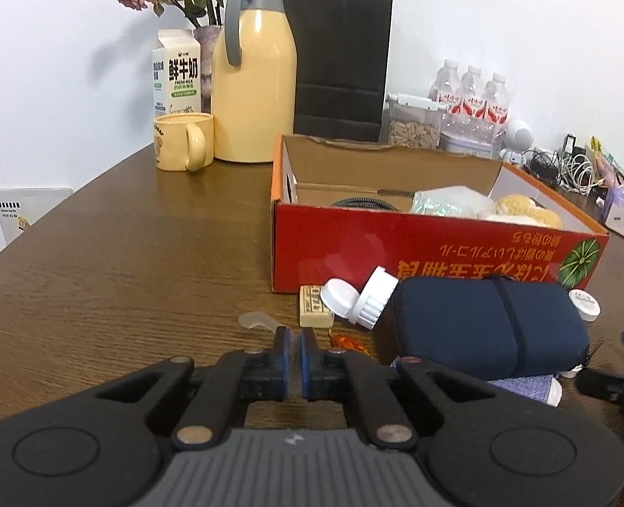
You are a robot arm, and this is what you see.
Question: What depth would a depth sensor at the camera report for the point at [385, 124] in metres? Leave out the unit.
Answer: 0.658

Question: Check: the point at [145, 419] nearer than 0.095 metres to camera? (yes/no)
Answer: Yes

Question: how far between the point at [437, 400] and the point at [199, 248]
Report lengths in metres. Leave out the unit.
Answer: 0.264

Question: Identify the one closer to the camera: the point at [207, 343] or the point at [199, 248].
Answer: point at [207, 343]

